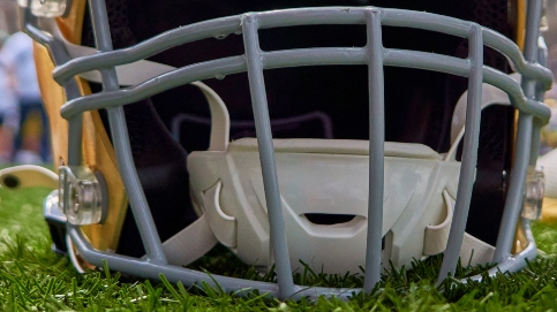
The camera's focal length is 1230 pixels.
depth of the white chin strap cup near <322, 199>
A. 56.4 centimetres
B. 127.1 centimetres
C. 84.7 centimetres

A

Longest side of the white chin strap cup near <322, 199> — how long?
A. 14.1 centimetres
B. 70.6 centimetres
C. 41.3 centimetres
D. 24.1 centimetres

A

